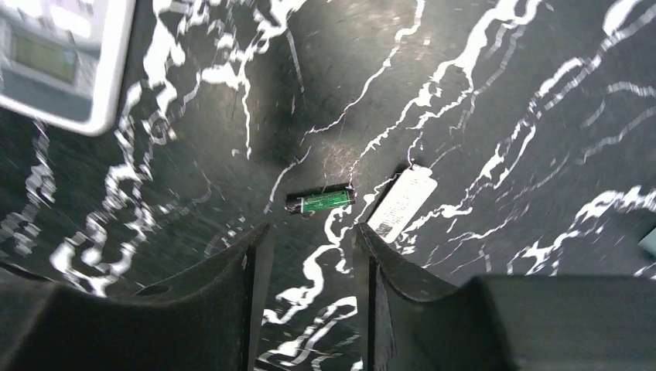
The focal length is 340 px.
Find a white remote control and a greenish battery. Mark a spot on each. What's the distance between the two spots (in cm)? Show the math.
White remote control: at (64, 36), depth ≈ 14.7 cm
Greenish battery: at (312, 202), depth ≈ 20.9 cm
Offset across the image ≈ 13.2 cm
Depth offset = 20.9 − 14.7 = 6.2 cm
Straight-line distance = √(offset across the image² + depth offset²) = √(13.2² + 6.2²) = 14.6 cm
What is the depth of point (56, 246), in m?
0.218
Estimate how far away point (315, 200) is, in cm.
20.9
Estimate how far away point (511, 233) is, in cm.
23.8
